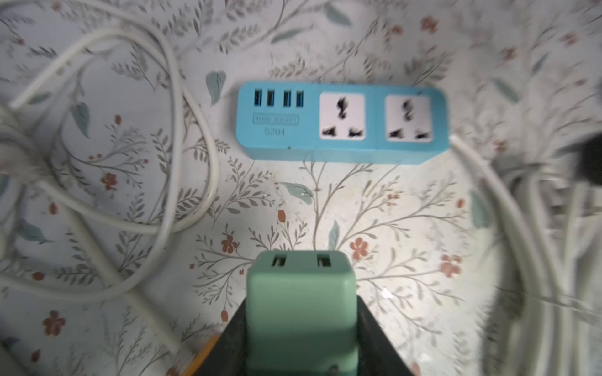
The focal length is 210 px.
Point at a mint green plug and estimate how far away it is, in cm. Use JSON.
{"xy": [302, 299], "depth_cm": 6.8}
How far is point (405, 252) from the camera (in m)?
0.173
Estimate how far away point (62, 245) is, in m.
0.169
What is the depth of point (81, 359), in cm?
15.8
